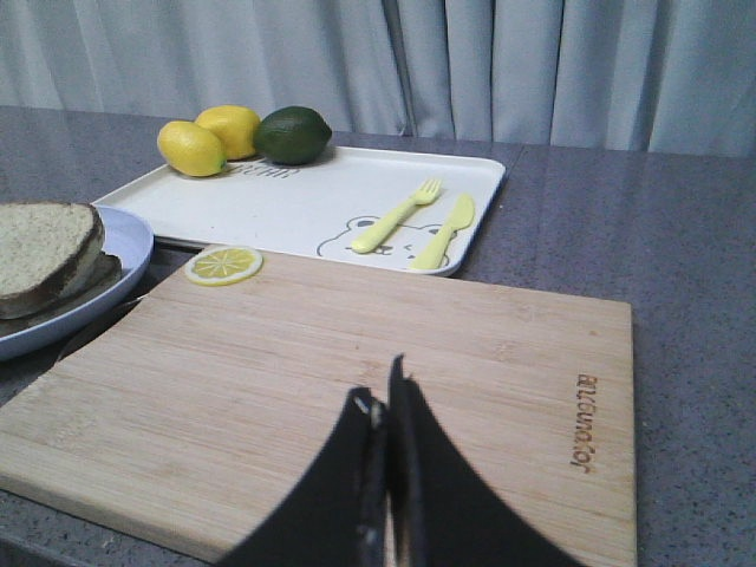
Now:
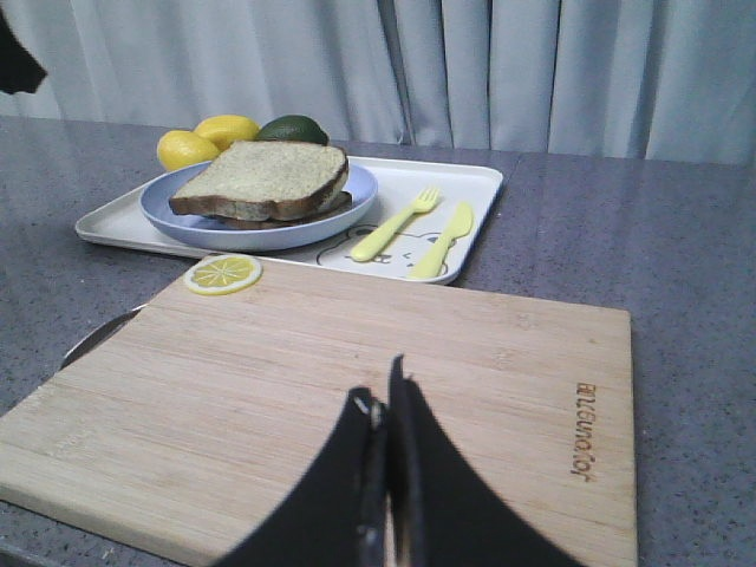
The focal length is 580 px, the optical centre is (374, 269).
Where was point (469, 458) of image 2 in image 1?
[469, 449]
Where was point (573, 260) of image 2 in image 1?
[574, 253]
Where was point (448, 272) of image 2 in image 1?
[449, 264]
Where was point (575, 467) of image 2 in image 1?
[575, 458]
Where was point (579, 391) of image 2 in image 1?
[580, 383]
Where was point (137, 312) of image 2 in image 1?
[138, 302]
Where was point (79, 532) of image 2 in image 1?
[80, 521]
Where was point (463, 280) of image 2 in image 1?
[464, 272]
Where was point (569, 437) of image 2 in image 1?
[569, 429]
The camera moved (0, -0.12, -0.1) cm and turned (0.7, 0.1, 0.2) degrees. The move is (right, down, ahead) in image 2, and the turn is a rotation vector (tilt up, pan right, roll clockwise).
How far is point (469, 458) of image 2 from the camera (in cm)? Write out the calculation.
Same point in image 1: (469, 449)
Lens distortion: small
With the camera's turn undone = (469, 449) rotated by (-0.7, -0.1, -0.2) degrees = (469, 456)
Disparity in y = 456 - 458 = -2 px, too small to triangulate
Depth: about 28.3 cm
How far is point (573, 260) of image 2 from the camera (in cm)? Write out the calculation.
Same point in image 1: (574, 253)
Lens distortion: small
With the camera's turn undone = (574, 253) rotated by (-0.7, -0.1, -0.2) degrees = (573, 259)
Disparity in y = 259 - 260 = -1 px, too small to triangulate
Depth: about 48.5 cm
